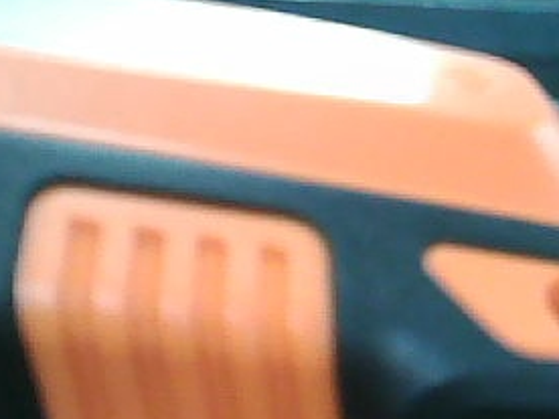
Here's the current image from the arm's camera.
- In this picture, how far from the camera is the spot at (229, 241)?
- Around 2.6 inches
- Need depth of the spot at (27, 116) from the camera.
- Around 2.9 inches
- What's the depth to the spot at (31, 173)?
- Around 2.7 inches
- camera to the spot at (142, 92) distance pls
- Around 3.0 inches
- What's the distance from my viewpoint to the spot at (88, 187)?
- Around 2.7 inches
- How far from the spot at (142, 92) is the spot at (31, 173)?
- Around 0.5 inches
